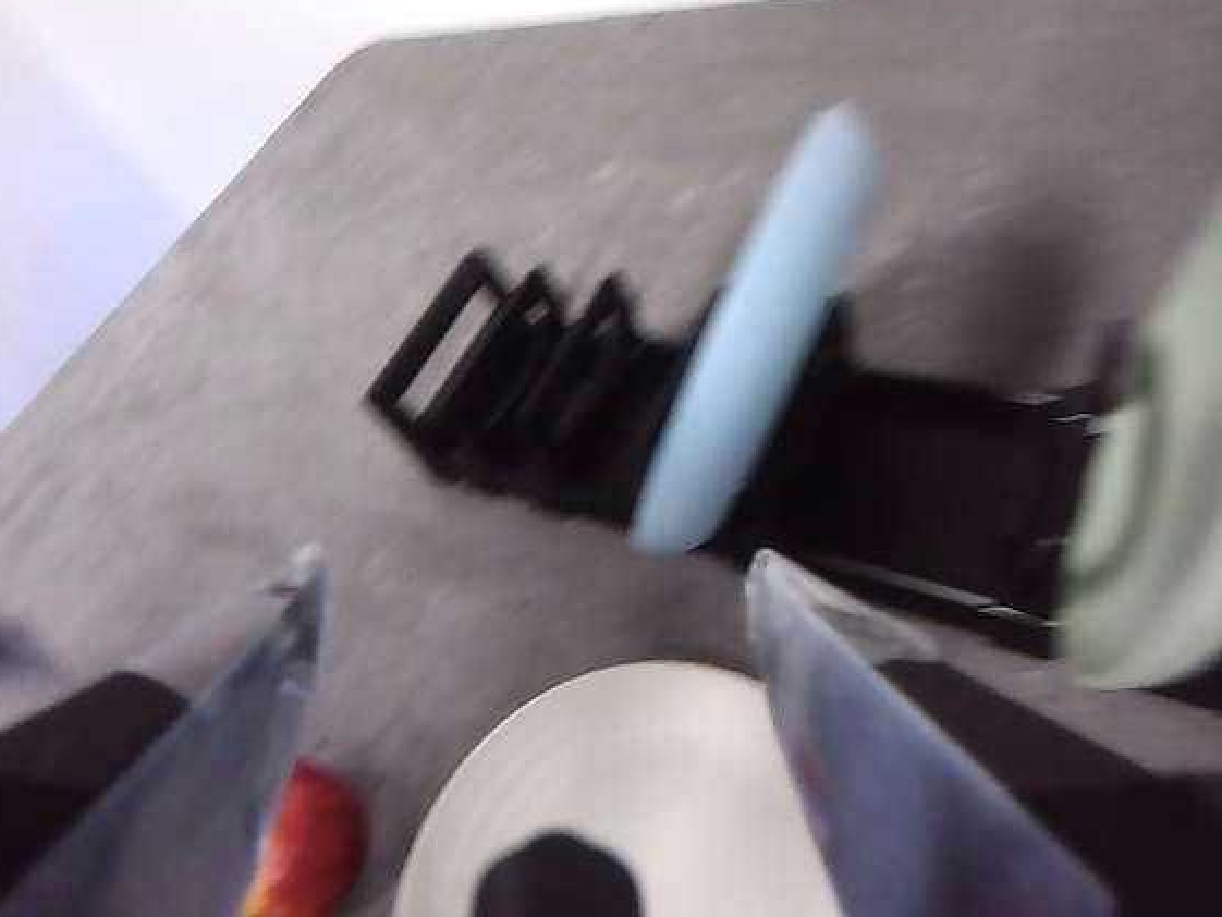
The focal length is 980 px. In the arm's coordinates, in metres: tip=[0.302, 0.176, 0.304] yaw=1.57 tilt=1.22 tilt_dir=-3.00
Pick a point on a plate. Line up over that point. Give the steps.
Plate: pixel (652, 763)
Spot straight below the gripper: below the picture
Error right in the picture ≈ -0.055 m
Error up in the picture ≈ 0.113 m
Picture right, in the arm's axes = (cos(yaw), sin(yaw)) = (cos(1.57), sin(1.57)) = (0.001, 1.000)
Picture up, in the arm's axes = (-sin(yaw), cos(yaw)) = (-1.000, 0.001)
Move = error right × picture right + error up × picture up = -0.055 × (0.001, 1.000) + 0.113 × (-1.000, 0.001) = (-0.113, -0.055) m
Target = tip + move = (0.302, 0.176) + (-0.113, -0.055) = (0.189, 0.121) m
Distance to move = √((-0.113)² + (-0.055)²) = 0.126 m
Lined up before the move (within 0.02 m)? 0.126 ≥ 0.02, so no
